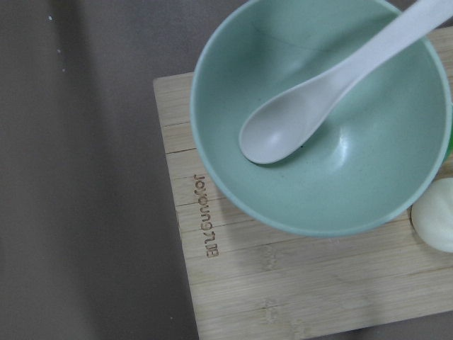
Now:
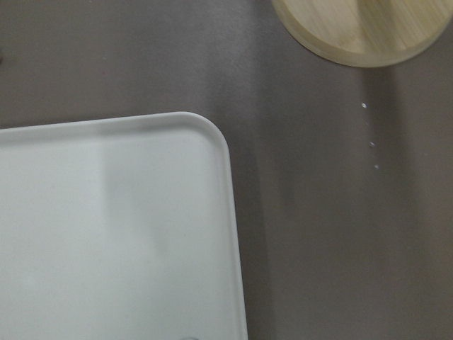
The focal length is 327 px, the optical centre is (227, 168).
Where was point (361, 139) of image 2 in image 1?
[49, 48]
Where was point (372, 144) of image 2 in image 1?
[59, 50]
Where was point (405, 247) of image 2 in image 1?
[90, 133]
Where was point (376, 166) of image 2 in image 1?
[63, 70]
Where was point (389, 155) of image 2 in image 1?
[73, 59]
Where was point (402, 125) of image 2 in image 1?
[83, 31]
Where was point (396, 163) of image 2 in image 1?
[79, 65]
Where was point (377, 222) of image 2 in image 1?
[66, 115]
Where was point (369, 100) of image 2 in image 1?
[54, 12]
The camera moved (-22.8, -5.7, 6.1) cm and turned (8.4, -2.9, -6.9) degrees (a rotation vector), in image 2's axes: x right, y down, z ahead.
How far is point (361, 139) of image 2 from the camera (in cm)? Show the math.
Same point in image 1: (49, 48)
Lens distortion: small
With the camera's turn undone = (49, 48) rotated by (-8.4, 2.9, 6.9) degrees = (89, 84)
Parallax in x = 89 - 361 = -272 px
Pixels from centre = 89 - 227 = -138 px
Depth = (focal length * move right - pixels from centre * move ahead) / parallax = (327 * (-22.8) - (-138) * 6.1) / (-272) = (-7455.6 - (-841.8)) / (-272) = -6613.8 / (-272) = 24.3 cm
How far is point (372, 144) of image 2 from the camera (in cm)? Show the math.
Same point in image 1: (59, 50)
Lens distortion: small
With the camera's turn undone = (59, 50) rotated by (-8.4, 2.9, 6.9) degrees = (98, 87)
Parallax in x = 98 - 372 = -274 px
Pixels from centre = 98 - 227 = -129 px
Depth = (focal length * move right - pixels from centre * move ahead) / parallax = (327 * (-22.8) - (-129) * 6.1) / (-274) = (-7455.6 - (-786.9)) / (-274) = -6668.7 / (-274) = 24.3 cm
